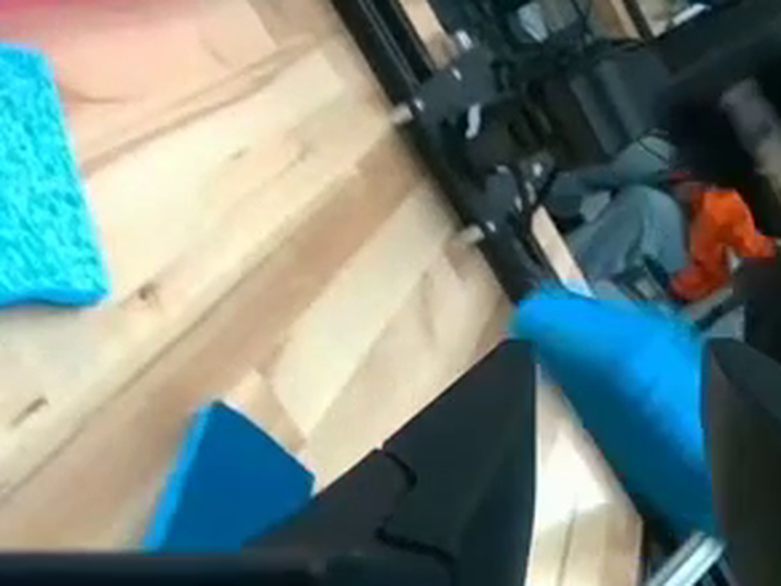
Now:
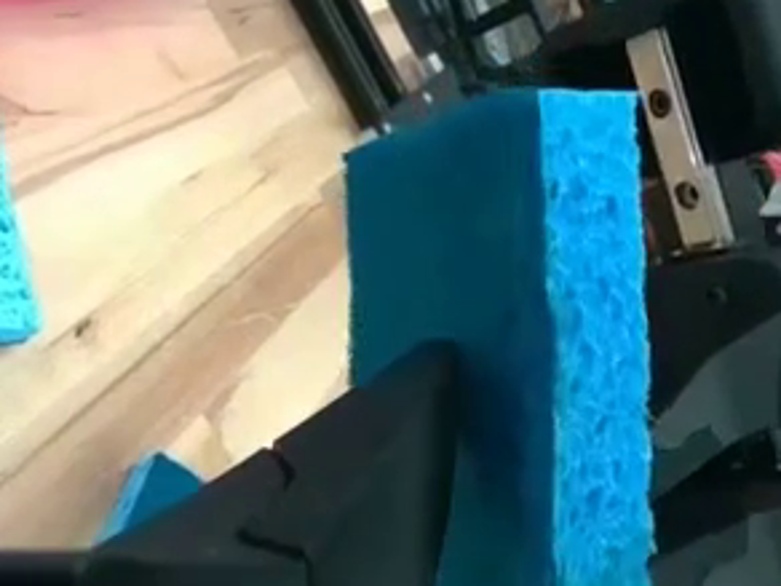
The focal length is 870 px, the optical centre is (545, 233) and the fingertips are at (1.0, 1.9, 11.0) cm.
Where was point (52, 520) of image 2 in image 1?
[128, 459]
